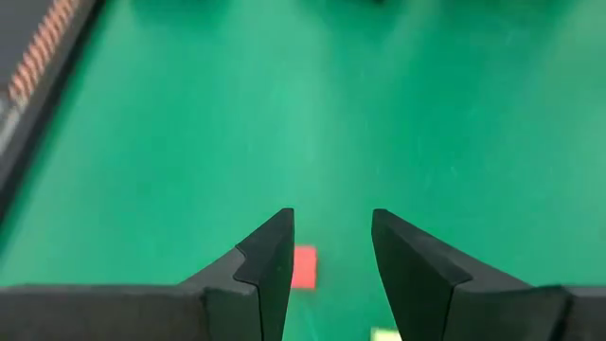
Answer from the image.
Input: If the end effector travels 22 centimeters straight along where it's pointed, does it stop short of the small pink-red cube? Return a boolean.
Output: false
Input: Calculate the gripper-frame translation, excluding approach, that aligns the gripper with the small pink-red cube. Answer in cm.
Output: left by 1.2 centimeters / down by 10.6 centimeters
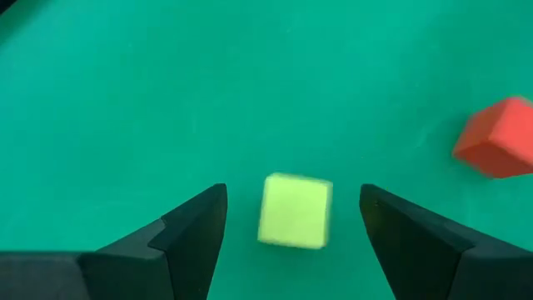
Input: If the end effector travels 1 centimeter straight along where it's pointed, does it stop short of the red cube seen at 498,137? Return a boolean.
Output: true
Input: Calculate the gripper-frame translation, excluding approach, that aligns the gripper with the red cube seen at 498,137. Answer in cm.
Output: right by 10.3 centimeters / up by 1.8 centimeters
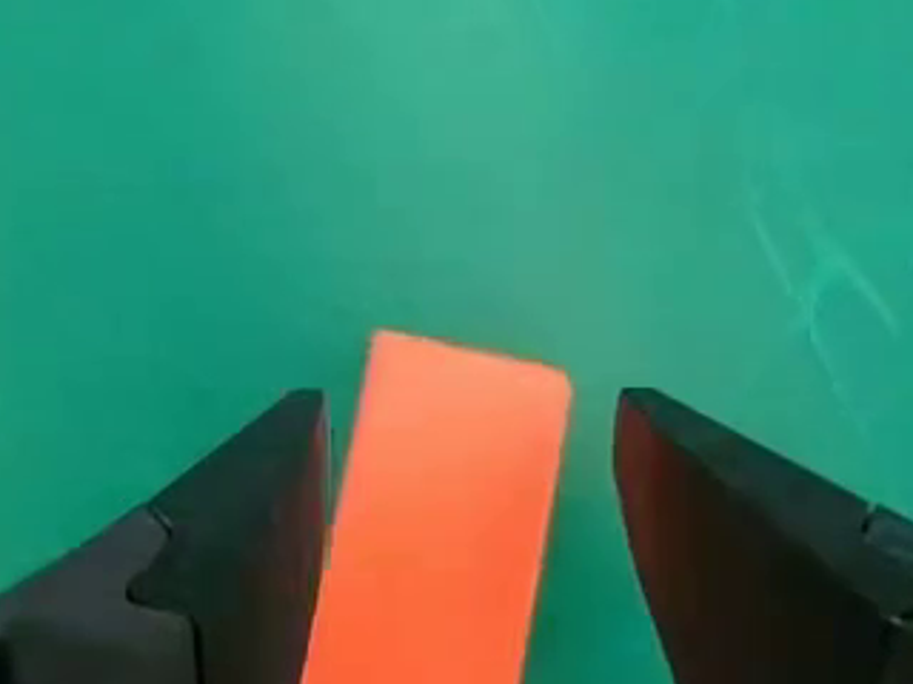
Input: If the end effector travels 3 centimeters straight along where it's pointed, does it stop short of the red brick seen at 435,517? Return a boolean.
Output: false
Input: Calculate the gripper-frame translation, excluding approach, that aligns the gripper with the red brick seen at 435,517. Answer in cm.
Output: left by 0.3 centimeters / down by 2.5 centimeters
